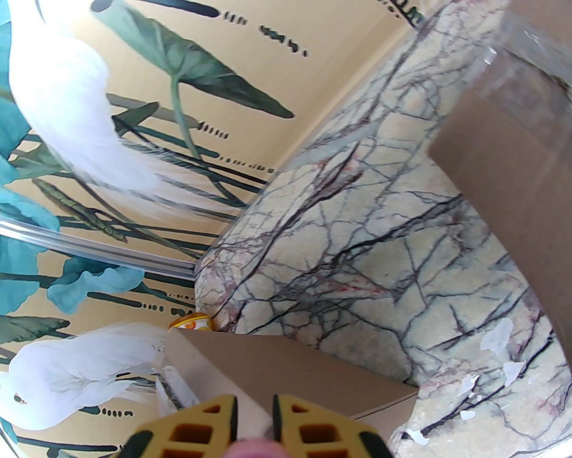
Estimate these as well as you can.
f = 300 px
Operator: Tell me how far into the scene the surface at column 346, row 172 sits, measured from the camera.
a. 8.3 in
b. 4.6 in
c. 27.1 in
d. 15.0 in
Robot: d. 15.0 in
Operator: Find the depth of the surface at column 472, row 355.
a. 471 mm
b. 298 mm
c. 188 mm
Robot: c. 188 mm
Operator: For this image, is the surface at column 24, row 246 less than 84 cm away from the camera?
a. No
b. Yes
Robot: b. Yes
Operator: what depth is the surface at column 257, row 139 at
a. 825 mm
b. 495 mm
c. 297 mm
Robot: b. 495 mm
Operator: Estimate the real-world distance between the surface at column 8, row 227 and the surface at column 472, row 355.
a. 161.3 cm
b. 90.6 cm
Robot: b. 90.6 cm
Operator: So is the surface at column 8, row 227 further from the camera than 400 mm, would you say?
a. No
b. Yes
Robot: b. Yes
